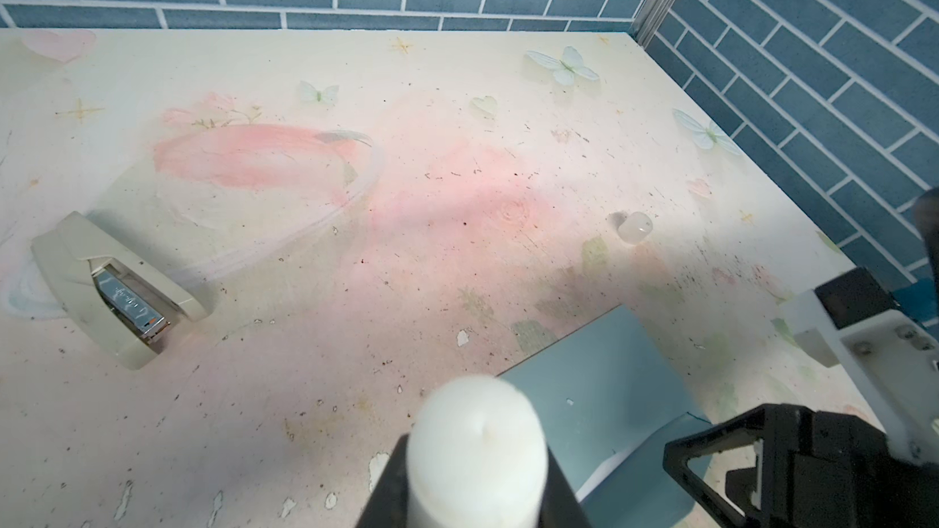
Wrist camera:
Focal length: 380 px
- Tell me if the cream stapler seen at <123, 301> would slide into a 2 cm opening without touching the sides.
- No
- What distance separates the cream stapler seen at <123, 301> from the white glue stick seen at <476, 444>? In centimetres, please.
- 27.2 cm
- Checking: how far is the white glue stick seen at <476, 444> from my camera right now? In centimetres, please.
- 6.9 cm
